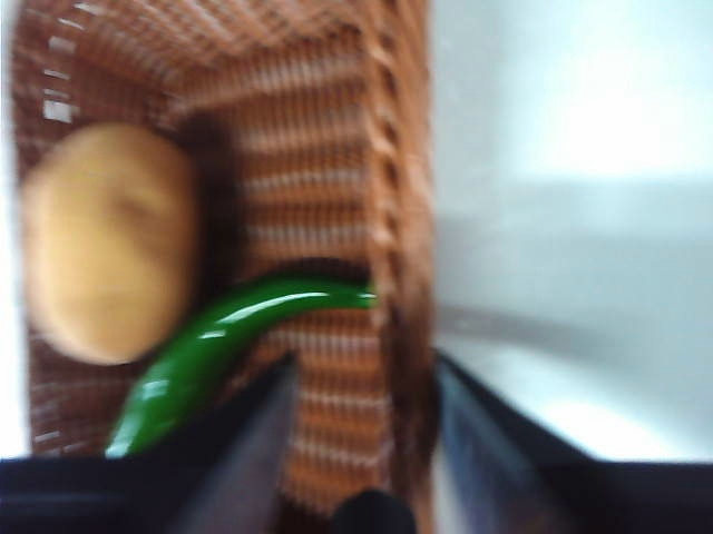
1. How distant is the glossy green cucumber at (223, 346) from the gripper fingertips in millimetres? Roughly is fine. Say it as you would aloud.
Seventy-nine millimetres.
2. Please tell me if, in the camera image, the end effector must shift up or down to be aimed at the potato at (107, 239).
Up.
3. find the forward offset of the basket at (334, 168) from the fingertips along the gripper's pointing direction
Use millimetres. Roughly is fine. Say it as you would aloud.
Seventy-seven millimetres.
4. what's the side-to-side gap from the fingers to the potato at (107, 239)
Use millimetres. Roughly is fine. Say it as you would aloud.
Eighty-seven millimetres to the left.
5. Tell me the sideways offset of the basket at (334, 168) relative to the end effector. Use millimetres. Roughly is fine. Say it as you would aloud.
Eleven millimetres to the left.
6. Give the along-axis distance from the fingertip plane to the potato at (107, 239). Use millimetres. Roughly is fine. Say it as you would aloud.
Forty-seven millimetres.
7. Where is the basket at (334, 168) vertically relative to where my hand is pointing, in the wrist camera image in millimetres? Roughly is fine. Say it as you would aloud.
Thirty-eight millimetres up.
